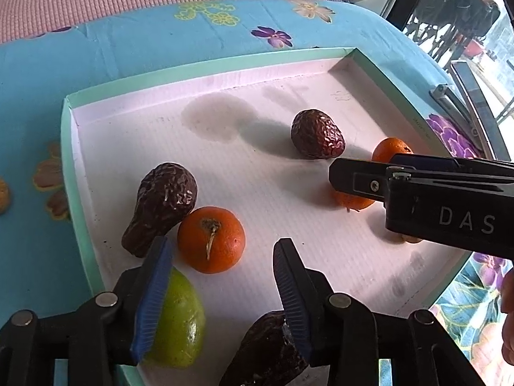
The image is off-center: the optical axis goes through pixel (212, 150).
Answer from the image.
Find the wrinkled brown date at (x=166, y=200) in the camera frame (x right, y down, z forward) and report its coordinates in m.
Answer: (-0.028, 0.017, 0.151)
